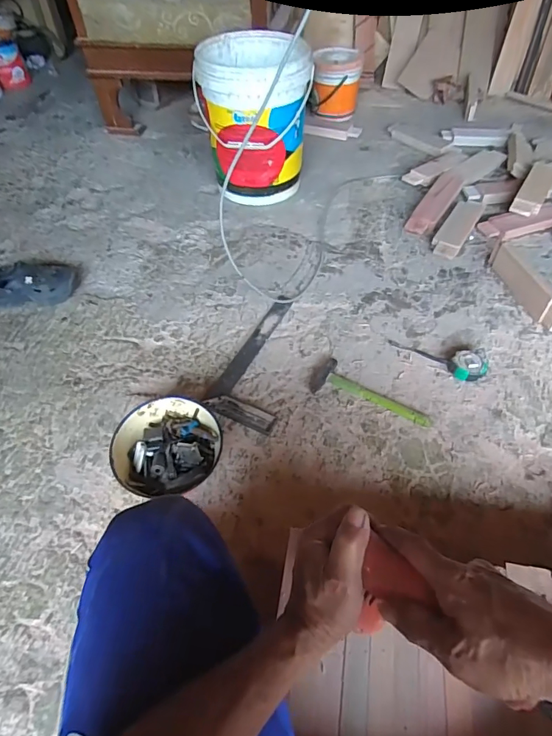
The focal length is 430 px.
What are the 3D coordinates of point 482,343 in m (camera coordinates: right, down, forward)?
(0.455, -0.054, 0.948)

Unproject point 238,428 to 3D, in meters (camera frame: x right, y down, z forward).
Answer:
(-0.073, 0.119, 0.844)

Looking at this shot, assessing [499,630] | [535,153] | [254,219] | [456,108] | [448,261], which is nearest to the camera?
[499,630]

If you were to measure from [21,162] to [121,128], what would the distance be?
39.6 cm

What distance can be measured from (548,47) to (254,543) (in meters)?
2.091

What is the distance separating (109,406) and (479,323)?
2.718 feet

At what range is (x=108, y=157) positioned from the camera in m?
1.567

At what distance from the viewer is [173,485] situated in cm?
70.8

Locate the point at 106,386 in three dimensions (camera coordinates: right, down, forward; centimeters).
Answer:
(-35.7, 3.9, 91.0)

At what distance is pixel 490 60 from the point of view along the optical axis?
1.722 meters

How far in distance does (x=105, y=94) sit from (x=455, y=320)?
1.460 m

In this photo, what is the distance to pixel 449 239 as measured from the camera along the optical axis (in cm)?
115.4

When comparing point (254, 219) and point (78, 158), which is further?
point (78, 158)

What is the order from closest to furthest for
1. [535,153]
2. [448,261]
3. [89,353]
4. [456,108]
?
1. [89,353]
2. [448,261]
3. [535,153]
4. [456,108]

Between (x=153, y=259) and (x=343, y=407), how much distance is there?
2.239 feet

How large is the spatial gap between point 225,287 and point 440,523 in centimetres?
71.9

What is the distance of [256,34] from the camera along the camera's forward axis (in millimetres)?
1220

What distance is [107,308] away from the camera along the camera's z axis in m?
1.061

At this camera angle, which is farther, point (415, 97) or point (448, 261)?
point (415, 97)

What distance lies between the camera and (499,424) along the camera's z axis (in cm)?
82.9

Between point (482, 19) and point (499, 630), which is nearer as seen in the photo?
point (499, 630)

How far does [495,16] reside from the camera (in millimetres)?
1683

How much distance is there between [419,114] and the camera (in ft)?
5.395
